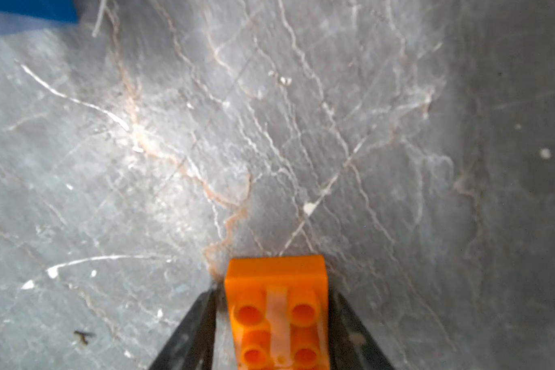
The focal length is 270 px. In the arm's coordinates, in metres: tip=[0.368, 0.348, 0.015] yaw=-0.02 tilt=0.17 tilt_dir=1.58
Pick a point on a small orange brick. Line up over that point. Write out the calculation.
Small orange brick: pixel (279, 326)
Where the gripper would land: (276, 306)
Gap right in the picture ≈ 0.001 m
Gap up in the picture ≈ 0.001 m
Picture right, in the arm's axes = (cos(yaw), sin(yaw)) = (cos(-0.02), sin(-0.02)) = (1.000, -0.020)
Picture up, in the arm's axes = (-sin(yaw), cos(yaw)) = (0.020, 1.000)
Move = gap right · picture right + gap up · picture up = 0.001 · (1.000, -0.020) + 0.001 · (0.020, 1.000) = (0.001, 0.001) m
Target = tip + move = (0.368, 0.348) + (0.001, 0.001) = (0.369, 0.349) m
Length of the move = √(0.001² + 0.001²) = 0.001 m
Lined up before the move (within 0.02 m)? 0.001 < 0.02, so yes
